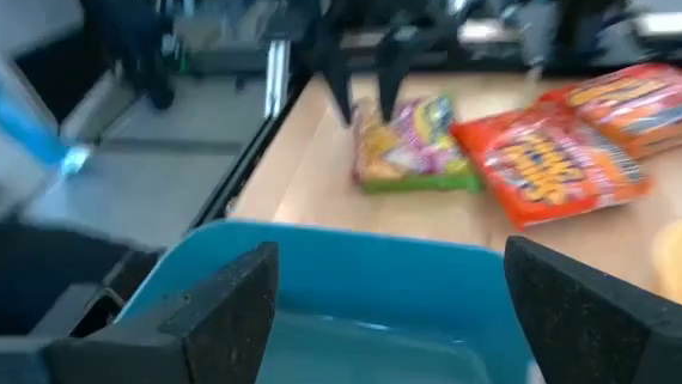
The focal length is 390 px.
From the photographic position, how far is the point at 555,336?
0.08 meters

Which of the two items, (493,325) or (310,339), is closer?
(493,325)

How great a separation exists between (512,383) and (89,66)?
2.92 metres

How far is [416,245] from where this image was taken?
0.687ft

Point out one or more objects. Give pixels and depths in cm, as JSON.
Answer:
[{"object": "teal tray", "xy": [327, 281], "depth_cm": 24.4}]

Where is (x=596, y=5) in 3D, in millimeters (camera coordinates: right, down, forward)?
(286, -209, 429)

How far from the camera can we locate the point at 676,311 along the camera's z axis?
0.06 m

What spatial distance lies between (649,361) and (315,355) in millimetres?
217

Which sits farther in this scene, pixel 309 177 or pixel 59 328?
pixel 309 177

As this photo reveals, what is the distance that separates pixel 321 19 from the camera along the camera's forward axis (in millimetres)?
315

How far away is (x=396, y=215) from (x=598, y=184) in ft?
0.52

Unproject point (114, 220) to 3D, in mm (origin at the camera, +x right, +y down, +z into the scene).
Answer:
(-887, 113, 1539)

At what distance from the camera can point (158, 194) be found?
5.365ft

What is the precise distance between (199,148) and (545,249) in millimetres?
1908

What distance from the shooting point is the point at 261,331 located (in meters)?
0.09

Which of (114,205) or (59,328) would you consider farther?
(114,205)

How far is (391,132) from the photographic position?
39.4cm

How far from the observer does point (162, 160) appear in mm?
1823
